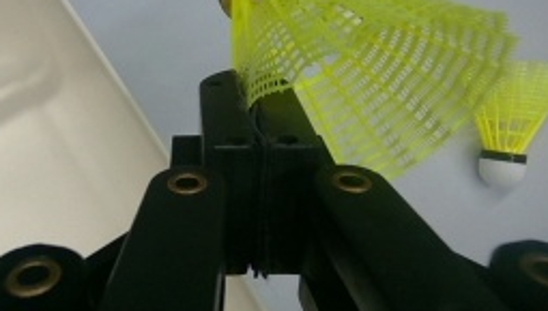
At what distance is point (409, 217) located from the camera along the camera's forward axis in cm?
7.5

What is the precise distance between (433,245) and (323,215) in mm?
17

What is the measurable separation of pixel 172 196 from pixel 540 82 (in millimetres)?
294

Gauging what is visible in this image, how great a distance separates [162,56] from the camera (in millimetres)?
306

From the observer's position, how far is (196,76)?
31.0 cm

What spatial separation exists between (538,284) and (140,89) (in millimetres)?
268

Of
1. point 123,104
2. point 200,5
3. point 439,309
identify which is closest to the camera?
point 439,309

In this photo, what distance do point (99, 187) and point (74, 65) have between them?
3.32 inches

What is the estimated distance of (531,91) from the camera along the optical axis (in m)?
0.307

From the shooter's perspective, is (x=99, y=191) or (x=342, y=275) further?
(x=99, y=191)

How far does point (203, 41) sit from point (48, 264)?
272 millimetres

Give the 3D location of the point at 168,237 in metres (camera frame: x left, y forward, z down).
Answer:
(0.015, 0.067, 0.012)

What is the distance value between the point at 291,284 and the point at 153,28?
0.625 feet

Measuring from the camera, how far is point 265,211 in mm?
90

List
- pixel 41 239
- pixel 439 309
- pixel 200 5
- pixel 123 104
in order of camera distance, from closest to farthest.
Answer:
1. pixel 439 309
2. pixel 41 239
3. pixel 123 104
4. pixel 200 5

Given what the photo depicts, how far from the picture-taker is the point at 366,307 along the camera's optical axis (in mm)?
65

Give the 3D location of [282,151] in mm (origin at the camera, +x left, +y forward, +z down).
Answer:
(-1, 88, -1)

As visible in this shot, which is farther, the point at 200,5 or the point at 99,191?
the point at 200,5

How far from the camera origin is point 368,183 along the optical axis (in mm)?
84

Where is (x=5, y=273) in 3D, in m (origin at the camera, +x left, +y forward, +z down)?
(0.036, 0.059, 0.016)

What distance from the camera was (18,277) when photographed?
2.31 inches

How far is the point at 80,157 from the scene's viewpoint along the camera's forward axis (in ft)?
0.907

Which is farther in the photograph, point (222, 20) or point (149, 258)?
point (222, 20)
